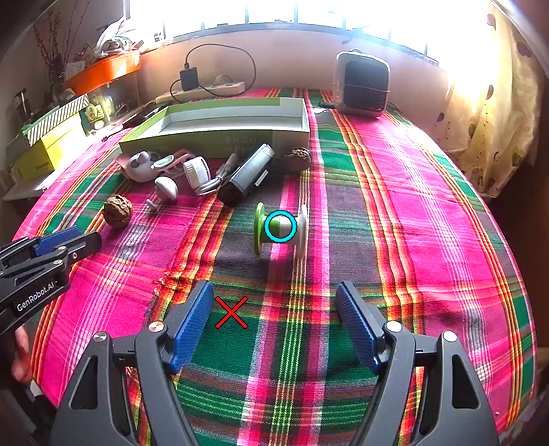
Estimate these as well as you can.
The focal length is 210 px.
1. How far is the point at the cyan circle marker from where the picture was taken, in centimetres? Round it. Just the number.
13
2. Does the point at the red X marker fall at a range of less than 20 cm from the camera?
yes
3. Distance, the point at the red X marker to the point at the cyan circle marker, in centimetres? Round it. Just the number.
6
